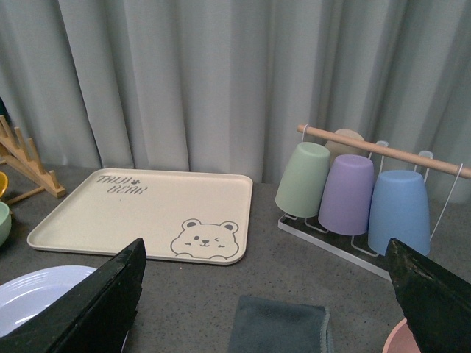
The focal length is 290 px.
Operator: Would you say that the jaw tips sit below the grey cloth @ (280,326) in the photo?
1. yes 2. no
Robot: 2
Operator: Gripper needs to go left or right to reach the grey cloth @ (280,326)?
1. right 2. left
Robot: 1
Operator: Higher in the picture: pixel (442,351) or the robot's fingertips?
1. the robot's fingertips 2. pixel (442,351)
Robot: 1
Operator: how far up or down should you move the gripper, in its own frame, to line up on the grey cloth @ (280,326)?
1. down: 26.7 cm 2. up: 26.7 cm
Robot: 1
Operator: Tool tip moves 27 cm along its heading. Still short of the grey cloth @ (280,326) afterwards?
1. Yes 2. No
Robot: 2
